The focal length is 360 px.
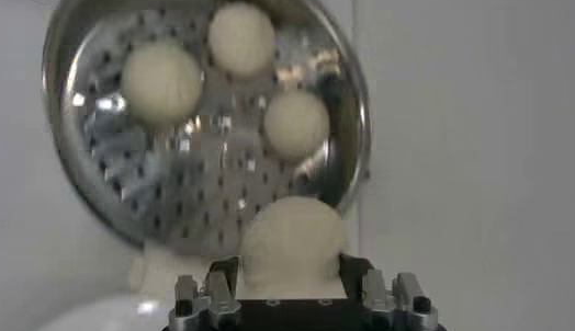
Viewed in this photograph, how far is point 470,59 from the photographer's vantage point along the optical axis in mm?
740

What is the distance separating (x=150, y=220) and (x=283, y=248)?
0.525ft

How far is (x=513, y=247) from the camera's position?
2.449 feet

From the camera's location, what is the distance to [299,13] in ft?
1.28

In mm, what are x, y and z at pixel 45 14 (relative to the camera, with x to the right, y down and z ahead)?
(-315, -196, 463)

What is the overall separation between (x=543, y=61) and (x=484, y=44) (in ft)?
0.53

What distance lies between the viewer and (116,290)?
424 millimetres

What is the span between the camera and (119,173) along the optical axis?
322 mm

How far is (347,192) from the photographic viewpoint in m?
0.35

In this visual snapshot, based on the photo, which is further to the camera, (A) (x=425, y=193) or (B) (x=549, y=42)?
(B) (x=549, y=42)

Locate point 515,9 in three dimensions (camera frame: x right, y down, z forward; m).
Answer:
(0.482, -0.331, 0.797)

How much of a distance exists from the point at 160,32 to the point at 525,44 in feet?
2.52

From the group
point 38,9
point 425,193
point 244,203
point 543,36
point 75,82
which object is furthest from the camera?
point 543,36

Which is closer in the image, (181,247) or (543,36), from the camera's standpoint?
(181,247)

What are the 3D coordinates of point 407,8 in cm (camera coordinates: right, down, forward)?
(23.2, -30.4, 72.1)

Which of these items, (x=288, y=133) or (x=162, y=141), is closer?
(x=162, y=141)

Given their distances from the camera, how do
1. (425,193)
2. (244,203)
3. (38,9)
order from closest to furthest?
1. (244,203)
2. (38,9)
3. (425,193)

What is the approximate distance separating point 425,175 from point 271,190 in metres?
0.41

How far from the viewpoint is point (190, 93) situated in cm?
33.7

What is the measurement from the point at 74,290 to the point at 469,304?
26.06 inches

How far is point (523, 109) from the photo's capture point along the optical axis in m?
0.77

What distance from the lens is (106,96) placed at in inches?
13.04

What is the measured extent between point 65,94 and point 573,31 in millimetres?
1000
